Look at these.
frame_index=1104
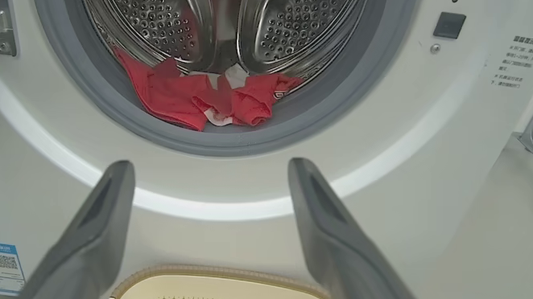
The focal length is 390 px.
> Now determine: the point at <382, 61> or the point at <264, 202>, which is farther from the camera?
the point at <264, 202>
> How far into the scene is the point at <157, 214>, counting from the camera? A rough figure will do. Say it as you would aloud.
forty-two centimetres
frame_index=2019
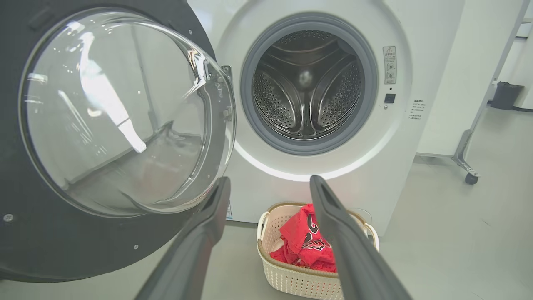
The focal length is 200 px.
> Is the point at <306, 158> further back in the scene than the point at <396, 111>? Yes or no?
yes
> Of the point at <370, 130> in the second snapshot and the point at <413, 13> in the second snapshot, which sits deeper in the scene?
the point at <370, 130> in the second snapshot
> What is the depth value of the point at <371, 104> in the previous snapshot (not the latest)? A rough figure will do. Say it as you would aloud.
thirty-seven centimetres
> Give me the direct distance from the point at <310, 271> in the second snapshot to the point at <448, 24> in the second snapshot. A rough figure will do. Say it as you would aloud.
fifty-six centimetres
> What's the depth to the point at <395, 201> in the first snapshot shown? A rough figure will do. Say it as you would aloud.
forty-three centimetres
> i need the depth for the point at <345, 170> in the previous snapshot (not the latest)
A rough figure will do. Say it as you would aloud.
forty centimetres
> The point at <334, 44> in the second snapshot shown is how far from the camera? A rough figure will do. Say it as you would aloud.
forty-eight centimetres
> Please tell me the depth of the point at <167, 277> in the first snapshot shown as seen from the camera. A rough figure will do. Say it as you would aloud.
forty-six centimetres
